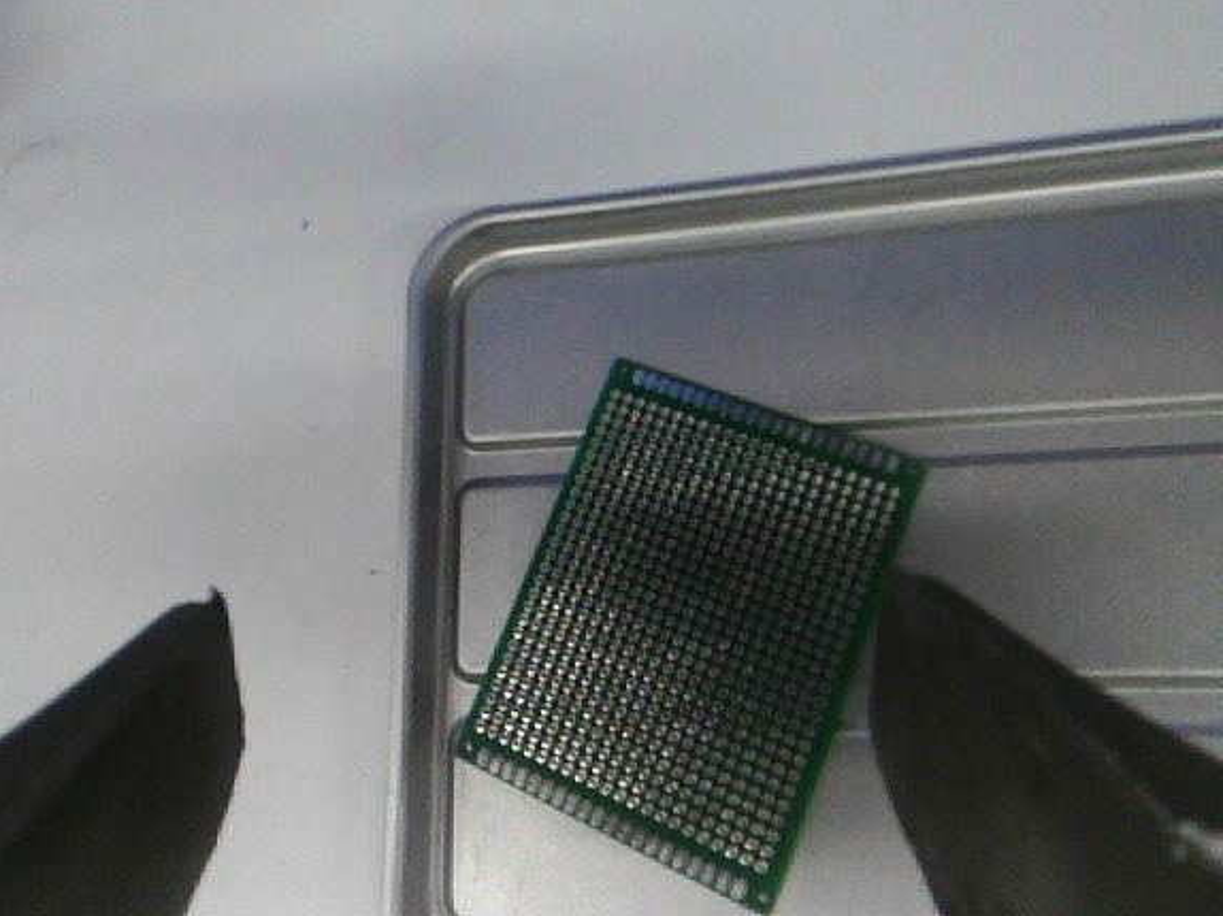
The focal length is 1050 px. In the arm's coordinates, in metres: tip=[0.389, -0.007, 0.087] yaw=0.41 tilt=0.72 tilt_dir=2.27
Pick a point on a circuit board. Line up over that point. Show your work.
Circuit board: pixel (695, 629)
Going straight down, the gripper lands at: (666, 691)
Error right in the picture ≈ 0.006 m
Error up in the picture ≈ 0.011 m
Picture right, in the arm's axes = (cos(yaw), sin(yaw)) = (cos(0.41), sin(0.41)) = (0.917, 0.399)
Picture up, in the arm's axes = (-sin(yaw), cos(yaw)) = (-0.399, 0.917)
Move = error right · picture right + error up · picture up = 0.006 · (0.917, 0.399) + 0.011 · (-0.399, 0.917) = (0.001, 0.012) m
Goal = tip + move = (0.389, -0.007) + (0.001, 0.012) = (0.390, 0.005) m
Distance to move = √(0.001² + 0.012²) = 0.012 m
Lined up to begin with (within 0.02 m)? 0.012 < 0.02, so yes
